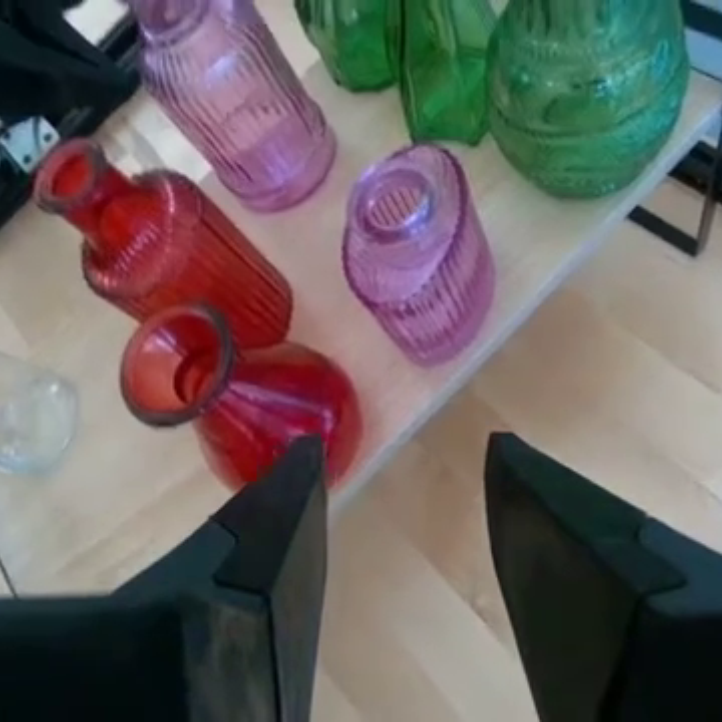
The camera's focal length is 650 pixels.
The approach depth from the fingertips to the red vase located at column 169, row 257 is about 14.5 cm.
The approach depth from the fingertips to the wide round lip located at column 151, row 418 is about 9.0 cm.
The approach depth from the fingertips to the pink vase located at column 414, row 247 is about 12.9 cm.
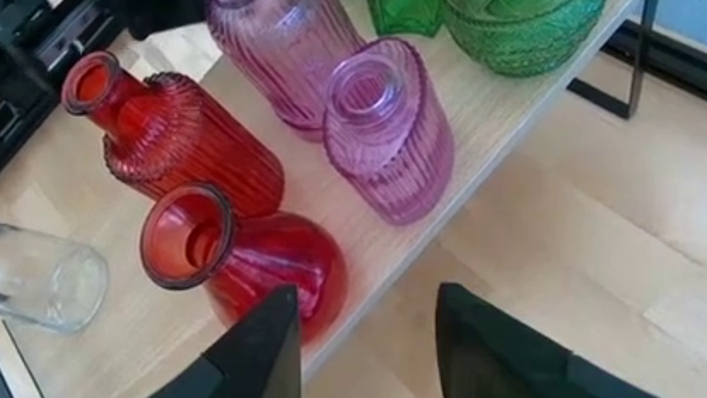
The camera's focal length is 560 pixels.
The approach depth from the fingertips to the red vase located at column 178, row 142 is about 14.6 cm.
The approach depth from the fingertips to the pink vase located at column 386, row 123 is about 12.9 cm.
